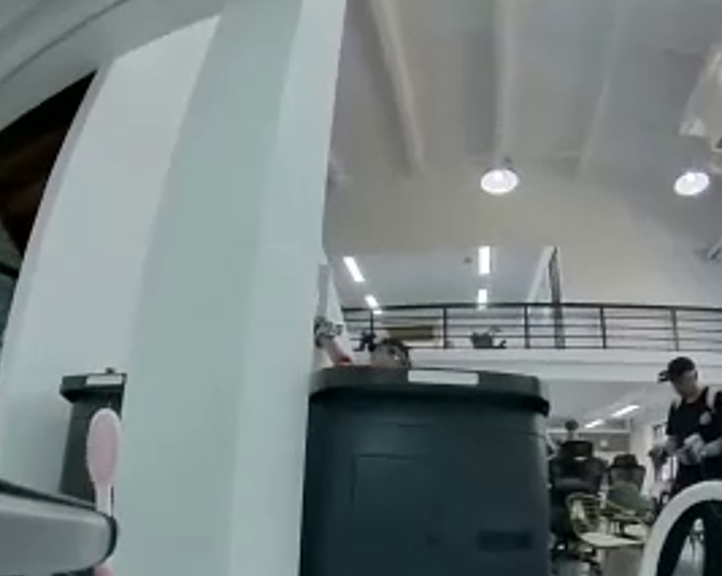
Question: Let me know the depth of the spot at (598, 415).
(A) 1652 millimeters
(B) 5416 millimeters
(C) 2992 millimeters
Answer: B

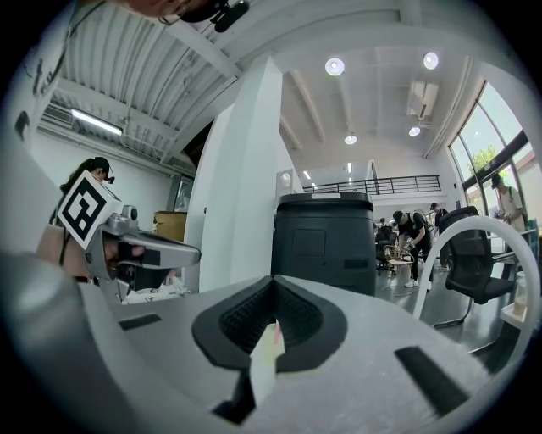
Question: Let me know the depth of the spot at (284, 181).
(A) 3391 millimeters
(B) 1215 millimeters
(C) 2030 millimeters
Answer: C

